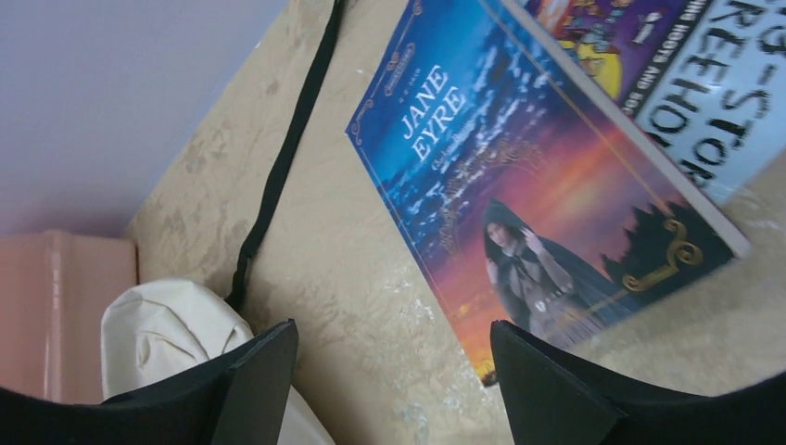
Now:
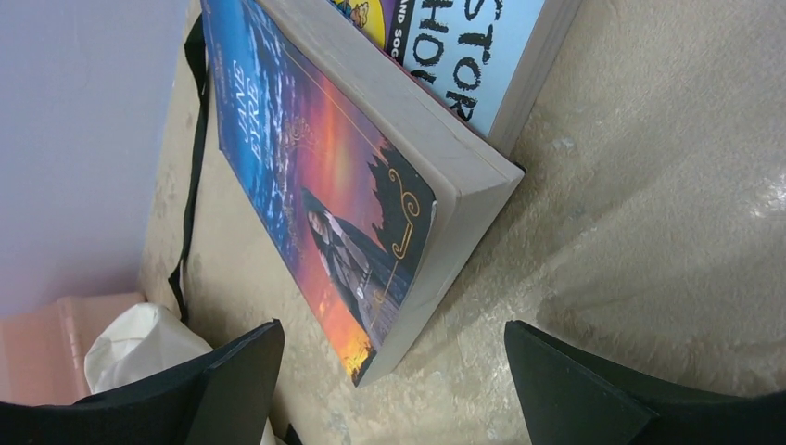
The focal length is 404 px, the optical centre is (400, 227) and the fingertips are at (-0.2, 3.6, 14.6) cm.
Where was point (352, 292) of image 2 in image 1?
[528, 304]
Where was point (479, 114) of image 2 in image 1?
[713, 186]
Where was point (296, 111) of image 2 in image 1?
[527, 137]
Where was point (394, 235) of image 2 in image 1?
[634, 270]
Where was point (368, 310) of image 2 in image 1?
[546, 322]
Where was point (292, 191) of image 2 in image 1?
[471, 199]
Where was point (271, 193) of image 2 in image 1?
[425, 192]
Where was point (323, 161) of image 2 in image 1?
[548, 188]
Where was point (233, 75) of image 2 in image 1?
[423, 77]
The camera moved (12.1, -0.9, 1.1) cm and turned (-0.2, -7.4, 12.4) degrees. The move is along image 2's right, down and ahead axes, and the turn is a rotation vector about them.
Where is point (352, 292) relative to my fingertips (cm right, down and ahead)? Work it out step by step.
Match in image 1: (528, 304)
Lens distortion: small
With the camera's turn undone = (528, 304) rotated by (0.2, 7.4, -12.4) degrees = (602, 270)
Disparity in x = 602 - 352 = 250 px
Pixels from centre = 602 - 400 = 202 px
Depth = (focal length * move right - pixels from centre * move ahead) / disparity = (404 * 12.1 - 202 * 1.1) / 250 = (4888.4 - 222.2) / 250 = 4666.2 / 250 = 18.7 cm
Right of the camera = (x - centre x) * depth / focal length = (352 - 400) * 18.7 / 404 = -2.2 cm
Down from the camera = (y - centre y) * depth / focal length = (292 - 227) * 18.7 / 404 = 3.0 cm
From the fingertips = (right, down, depth) - fingertips = (-2.2, 3.0, 18.7) - (-0.2, 3.6, 14.6) = (-2.0, -0.6, 4.1) cm
Between the fingers? no
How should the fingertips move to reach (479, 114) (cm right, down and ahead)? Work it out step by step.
Match in image 1: (713, 186)
Lens distortion: small
With the camera's turn undone = (713, 186) rotated by (0.2, 7.4, -12.4) degrees = (787, 99)
Disparity in x = 787 - 479 = 308 px
Pixels from centre = 787 - 400 = 387 px
Depth = (focal length * move right - pixels from centre * move ahead) / disparity = (404 * 12.1 - 387 * 1.1) / 308 = (4888.4 - 425.7) / 308 = 4462.7 / 308 = 14.5 cm
Right of the camera = (x - centre x) * depth / focal length = (479 - 400) * 14.5 / 404 = 2.8 cm
Down from the camera = (y - centre y) * depth / focal length = (114 - 227) * 14.5 / 404 = -4.1 cm
From the fingertips = (right, down, depth) - fingertips = (2.8, -4.1, 14.5) - (-0.2, 3.6, 14.6) = (3.0, -7.7, -0.1) cm
Between the fingers? no
